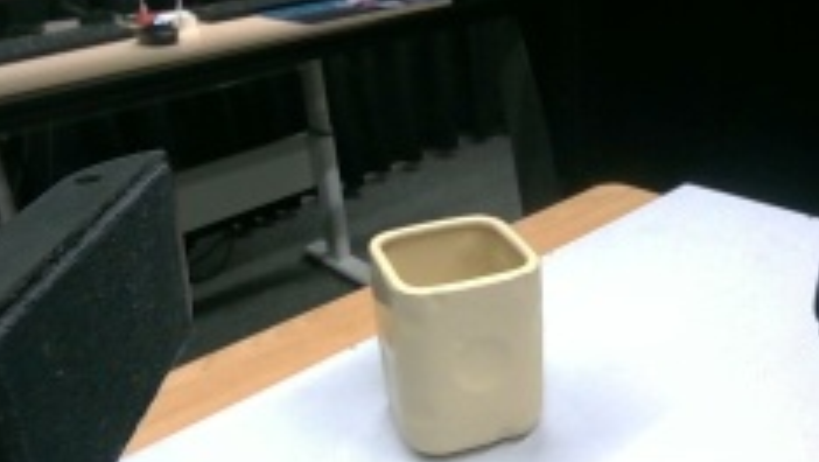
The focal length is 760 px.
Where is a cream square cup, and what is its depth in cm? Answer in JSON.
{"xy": [439, 383], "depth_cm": 39.3}
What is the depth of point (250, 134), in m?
2.285
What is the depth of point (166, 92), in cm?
115.2
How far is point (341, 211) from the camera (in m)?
2.029
